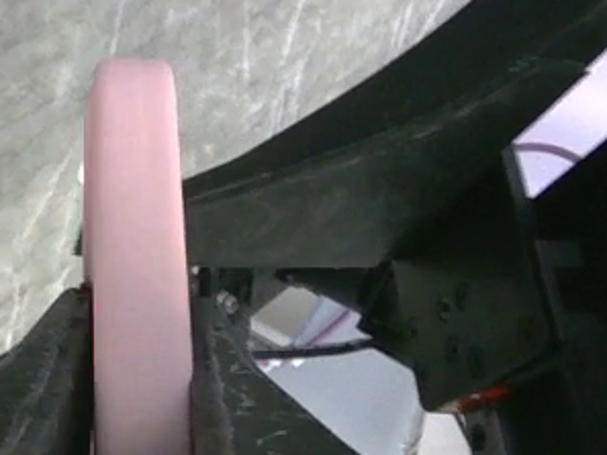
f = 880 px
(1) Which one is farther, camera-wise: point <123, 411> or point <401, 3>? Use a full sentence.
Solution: Comparing point <123, 411> with point <401, 3>, the object at greater depth is point <401, 3>.
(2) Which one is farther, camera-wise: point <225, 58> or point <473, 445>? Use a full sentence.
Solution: Comparing point <225, 58> with point <473, 445>, the object at greater depth is point <225, 58>.
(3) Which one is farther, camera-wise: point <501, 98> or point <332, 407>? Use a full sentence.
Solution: Comparing point <501, 98> with point <332, 407>, the object at greater depth is point <332, 407>.
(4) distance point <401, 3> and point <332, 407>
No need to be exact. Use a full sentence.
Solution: The Euclidean distance from point <401, 3> to point <332, 407> measures 362 mm.
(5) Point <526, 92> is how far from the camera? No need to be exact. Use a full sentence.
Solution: In camera coordinates, point <526, 92> has a depth of 160 mm.
